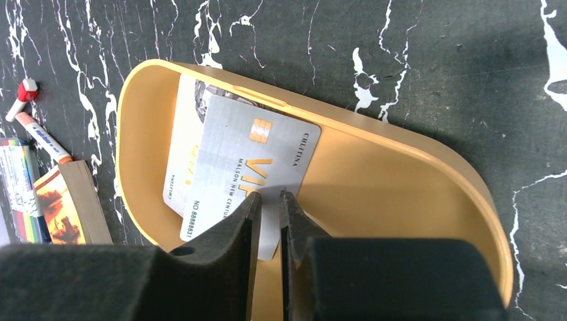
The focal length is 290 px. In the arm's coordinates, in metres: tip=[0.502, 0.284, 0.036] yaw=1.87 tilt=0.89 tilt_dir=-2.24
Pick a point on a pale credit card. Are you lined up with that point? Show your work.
Pale credit card: pixel (259, 143)
Where the gripper would land if it went straight down: (268, 197)
Error right in the picture ≈ 0.000 m
Error up in the picture ≈ 0.028 m
Picture right, in the arm's axes = (cos(yaw), sin(yaw)) = (cos(1.87), sin(1.87)) = (-0.295, 0.956)
Picture up, in the arm's axes = (-sin(yaw), cos(yaw)) = (-0.956, -0.295)
Move = error right × picture right + error up × picture up = 0.000 × (-0.295, 0.956) + 0.028 × (-0.956, -0.295) = (-0.027, -0.008) m
Target = tip + move = (0.502, 0.284) + (-0.027, -0.008) = (0.475, 0.276) m
Length of the move = √((-0.027)² + (-0.008)²) = 0.028 m
Lined up (within 0.02 m)? 0.028 ≥ 0.02, so no
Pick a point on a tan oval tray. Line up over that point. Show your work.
Tan oval tray: pixel (390, 186)
Where the gripper would land if it went straight down: (268, 197)
Error right in the picture ≈ 0.058 m
Error up in the picture ≈ 0.011 m
Picture right, in the arm's axes = (cos(yaw), sin(yaw)) = (cos(1.87), sin(1.87)) = (-0.295, 0.956)
Picture up, in the arm's axes = (-sin(yaw), cos(yaw)) = (-0.956, -0.295)
Move = error right × picture right + error up × picture up = 0.058 × (-0.295, 0.956) + 0.011 × (-0.956, -0.295) = (-0.028, 0.052) m
Target = tip + move = (0.502, 0.284) + (-0.028, 0.052) = (0.474, 0.336) m
Length of the move = √((-0.028)² + 0.052²) = 0.059 m
Lined up to begin with (within 0.02 m)? 0.059 ≥ 0.02, so no
